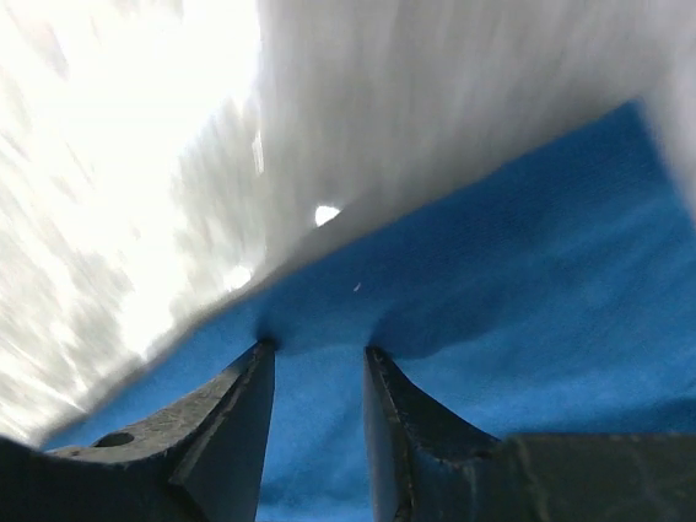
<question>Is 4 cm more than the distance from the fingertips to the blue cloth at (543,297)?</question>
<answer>no</answer>
